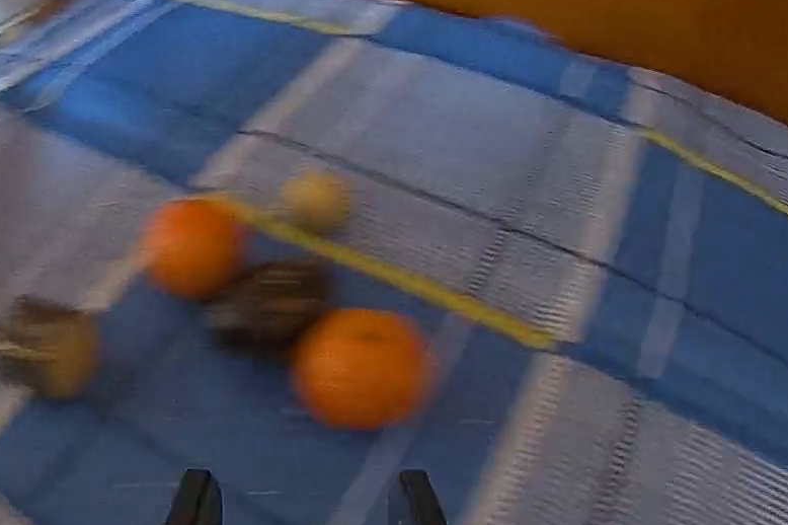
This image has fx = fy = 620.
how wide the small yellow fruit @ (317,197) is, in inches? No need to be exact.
approx. 1 in
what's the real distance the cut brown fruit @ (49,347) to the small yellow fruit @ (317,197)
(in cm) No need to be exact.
approx. 12 cm
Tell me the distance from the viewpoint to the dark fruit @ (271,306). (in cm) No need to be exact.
approx. 21 cm
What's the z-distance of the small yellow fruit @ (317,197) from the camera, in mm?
approx. 253 mm
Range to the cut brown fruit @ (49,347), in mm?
approx. 201 mm
